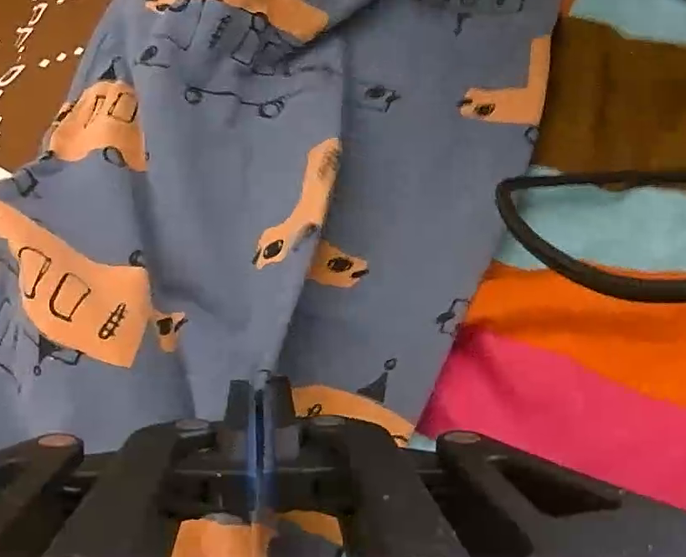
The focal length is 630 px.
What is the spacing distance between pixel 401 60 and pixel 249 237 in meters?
0.105

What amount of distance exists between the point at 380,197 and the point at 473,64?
74mm

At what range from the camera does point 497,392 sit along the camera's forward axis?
0.561 ft

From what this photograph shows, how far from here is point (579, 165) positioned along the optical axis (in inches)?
8.33

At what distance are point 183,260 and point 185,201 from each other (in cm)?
2.1

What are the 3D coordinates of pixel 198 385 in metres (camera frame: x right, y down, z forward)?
(-0.043, 0.033, 0.183)

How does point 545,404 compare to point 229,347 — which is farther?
point 229,347

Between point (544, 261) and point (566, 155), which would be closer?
point (544, 261)

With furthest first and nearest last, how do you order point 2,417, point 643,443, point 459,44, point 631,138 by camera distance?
point 459,44, point 631,138, point 2,417, point 643,443

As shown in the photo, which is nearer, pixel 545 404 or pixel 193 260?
pixel 545 404

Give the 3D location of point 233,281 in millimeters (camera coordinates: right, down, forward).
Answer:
(-35, 1, 196)

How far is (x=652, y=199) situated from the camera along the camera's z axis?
195 millimetres

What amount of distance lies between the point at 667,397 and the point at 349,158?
138 millimetres

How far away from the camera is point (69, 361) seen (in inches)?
6.93

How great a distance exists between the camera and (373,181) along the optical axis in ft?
0.724

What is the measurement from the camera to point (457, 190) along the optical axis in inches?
8.35

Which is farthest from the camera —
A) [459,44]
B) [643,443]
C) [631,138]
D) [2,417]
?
[459,44]

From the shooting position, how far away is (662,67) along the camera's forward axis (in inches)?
8.58

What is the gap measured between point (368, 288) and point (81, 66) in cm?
16.2

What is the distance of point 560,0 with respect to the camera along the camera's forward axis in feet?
0.809

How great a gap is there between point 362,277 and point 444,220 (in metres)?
0.034

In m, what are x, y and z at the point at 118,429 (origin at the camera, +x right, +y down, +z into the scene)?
(-0.066, 0.046, 0.175)

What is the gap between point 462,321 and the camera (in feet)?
0.604
